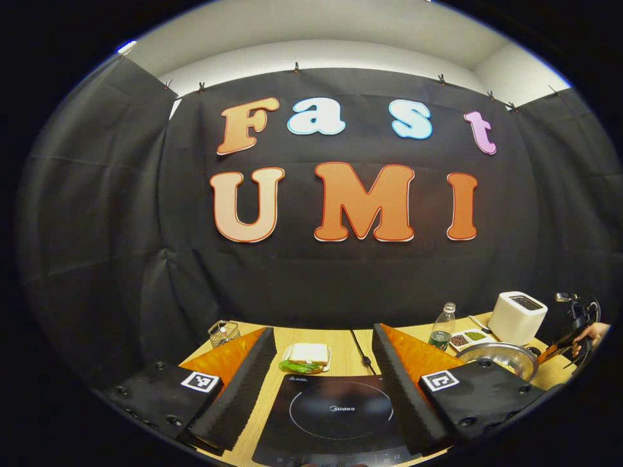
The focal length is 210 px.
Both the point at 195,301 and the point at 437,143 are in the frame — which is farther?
the point at 195,301

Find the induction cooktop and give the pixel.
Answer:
(339, 415)

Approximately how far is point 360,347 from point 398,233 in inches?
17.26

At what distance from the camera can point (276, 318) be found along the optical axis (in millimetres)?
722

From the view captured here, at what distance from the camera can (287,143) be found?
2.336 feet

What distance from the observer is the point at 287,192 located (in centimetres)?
69.6

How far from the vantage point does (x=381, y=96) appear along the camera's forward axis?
0.681 metres

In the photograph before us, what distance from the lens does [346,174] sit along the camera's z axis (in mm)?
669

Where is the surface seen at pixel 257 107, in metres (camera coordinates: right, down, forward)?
(-0.257, -0.663, 0.759)

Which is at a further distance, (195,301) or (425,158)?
(195,301)

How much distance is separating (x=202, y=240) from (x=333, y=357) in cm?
67.0

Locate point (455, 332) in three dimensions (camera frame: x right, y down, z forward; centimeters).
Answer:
(49.2, 38.7, 49.6)

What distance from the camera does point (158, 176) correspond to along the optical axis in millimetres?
710

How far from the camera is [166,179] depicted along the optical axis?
72.9 centimetres

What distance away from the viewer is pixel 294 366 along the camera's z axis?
40.7 centimetres

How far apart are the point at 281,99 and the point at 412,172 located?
680 millimetres

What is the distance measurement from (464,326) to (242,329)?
0.802 m
